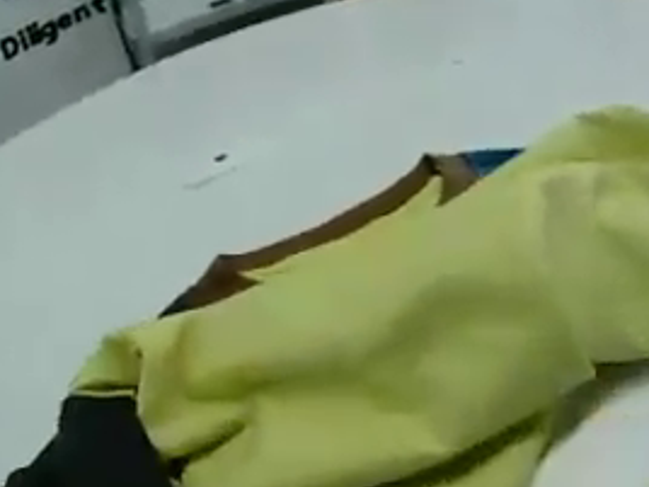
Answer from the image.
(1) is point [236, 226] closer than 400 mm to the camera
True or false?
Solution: true
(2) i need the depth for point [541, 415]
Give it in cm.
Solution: 13.1 cm or so.
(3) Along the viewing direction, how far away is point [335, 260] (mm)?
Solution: It's 168 mm away.
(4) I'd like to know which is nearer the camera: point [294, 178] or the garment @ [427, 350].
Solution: The garment @ [427, 350], by the look of it.
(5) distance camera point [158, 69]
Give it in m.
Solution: Somewhere near 0.789 m.
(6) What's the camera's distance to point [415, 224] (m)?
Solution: Depth: 0.164 m.
